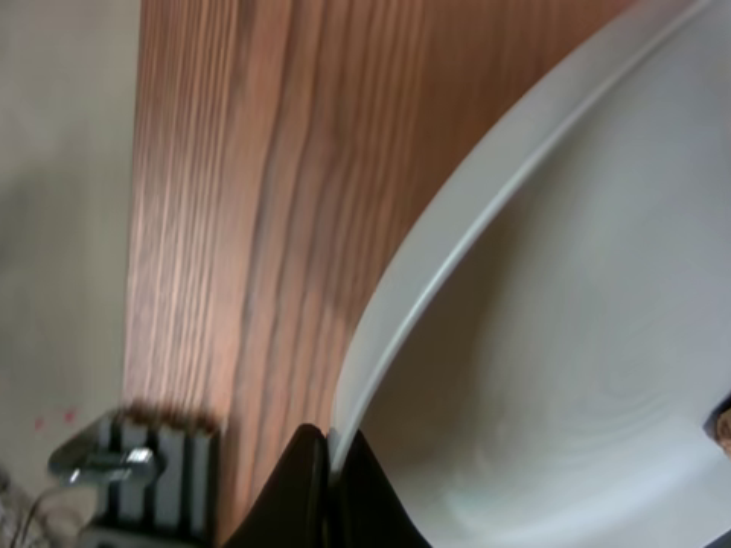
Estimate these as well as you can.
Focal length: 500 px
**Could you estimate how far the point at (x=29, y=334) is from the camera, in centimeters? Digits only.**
128.3

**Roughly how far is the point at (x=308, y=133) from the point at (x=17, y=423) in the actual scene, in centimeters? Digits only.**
151.6

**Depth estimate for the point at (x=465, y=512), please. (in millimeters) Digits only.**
132

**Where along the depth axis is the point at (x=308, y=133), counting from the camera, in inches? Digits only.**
9.7

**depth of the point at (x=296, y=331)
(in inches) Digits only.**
10.0

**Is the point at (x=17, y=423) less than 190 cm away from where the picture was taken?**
yes

